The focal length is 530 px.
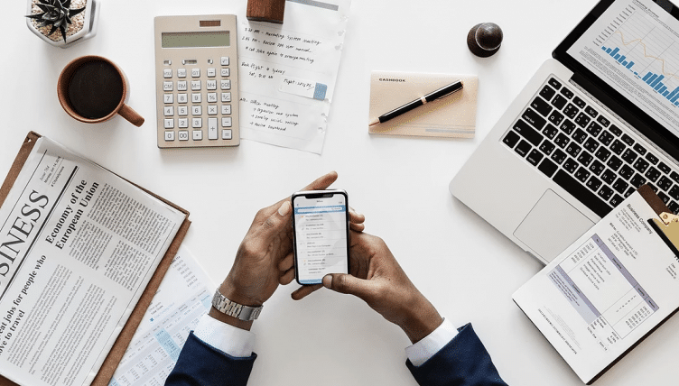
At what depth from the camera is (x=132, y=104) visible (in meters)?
0.97

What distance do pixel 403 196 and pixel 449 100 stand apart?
0.65 ft

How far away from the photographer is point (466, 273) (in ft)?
3.25

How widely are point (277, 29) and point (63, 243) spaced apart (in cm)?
56

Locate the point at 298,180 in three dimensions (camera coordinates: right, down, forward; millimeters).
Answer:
(-76, -23, 978)

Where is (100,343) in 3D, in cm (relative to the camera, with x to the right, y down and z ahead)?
(-44, 27, 97)

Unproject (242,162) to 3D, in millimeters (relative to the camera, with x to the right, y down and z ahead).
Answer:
(-181, -57, 980)

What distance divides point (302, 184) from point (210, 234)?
192 mm

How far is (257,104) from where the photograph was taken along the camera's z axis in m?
0.98

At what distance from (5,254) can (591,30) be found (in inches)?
43.3

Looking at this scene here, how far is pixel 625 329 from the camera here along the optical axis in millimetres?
951

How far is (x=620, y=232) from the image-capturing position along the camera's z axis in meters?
0.93

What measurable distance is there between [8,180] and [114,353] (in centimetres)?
37

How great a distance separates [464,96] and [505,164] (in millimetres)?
145

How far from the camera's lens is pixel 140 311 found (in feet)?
3.22

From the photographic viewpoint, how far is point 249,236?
0.89 metres

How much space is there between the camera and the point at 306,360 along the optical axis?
38.8 inches

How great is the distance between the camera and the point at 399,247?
0.98 m
